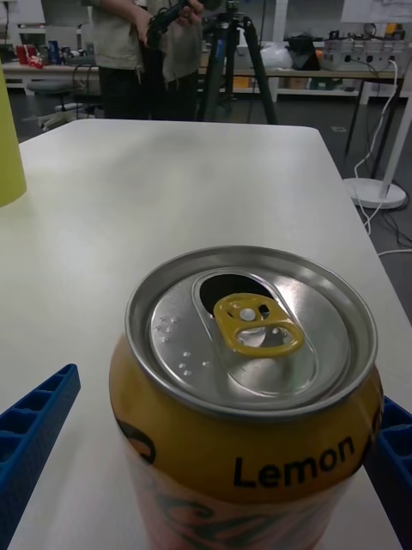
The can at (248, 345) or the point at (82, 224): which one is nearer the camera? The can at (248, 345)
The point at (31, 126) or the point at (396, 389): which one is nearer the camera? The point at (396, 389)
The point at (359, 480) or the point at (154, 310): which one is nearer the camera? The point at (154, 310)
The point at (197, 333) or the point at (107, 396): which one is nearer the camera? The point at (197, 333)
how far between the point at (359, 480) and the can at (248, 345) 13.5 centimetres
